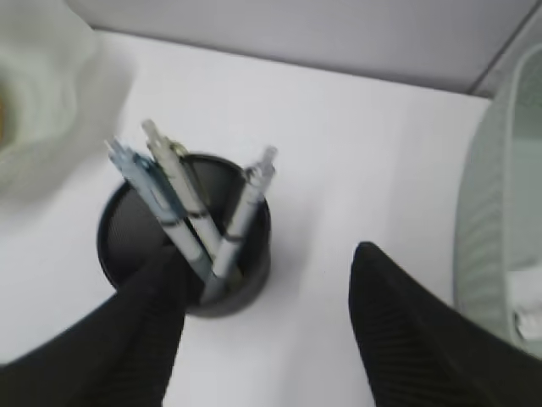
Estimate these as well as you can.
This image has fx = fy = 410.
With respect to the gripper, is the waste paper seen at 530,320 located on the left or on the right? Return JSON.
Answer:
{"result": "right"}
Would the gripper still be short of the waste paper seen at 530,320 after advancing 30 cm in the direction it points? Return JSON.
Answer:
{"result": false}
